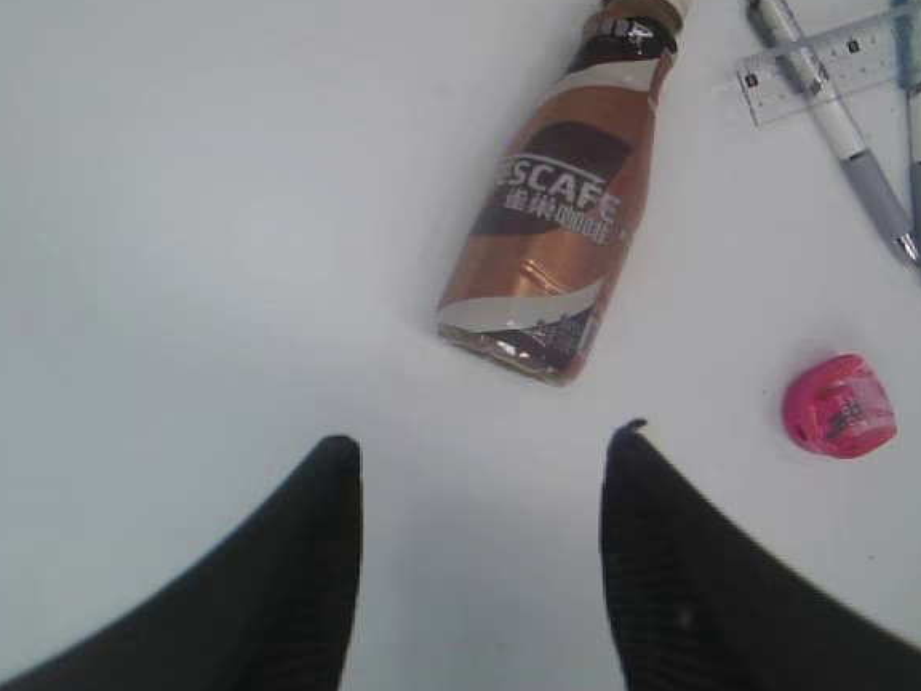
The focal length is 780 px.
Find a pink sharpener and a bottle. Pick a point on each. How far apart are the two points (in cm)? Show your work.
Pink sharpener: pixel (840, 415), depth ≈ 32.0 cm
Bottle: pixel (523, 303), depth ≈ 26.3 cm
Offset in the image plane ≈ 13.9 cm
Depth offset = 32.0 - 26.3 = 5.7 cm
Total distance = sqrt(offset in the image plane^2 + depth offset^2) = sqrt(13.9^2 + 5.7^2) = 15.0 cm
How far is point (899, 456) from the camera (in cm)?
34.0
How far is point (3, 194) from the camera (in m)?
0.295
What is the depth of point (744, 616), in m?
0.073
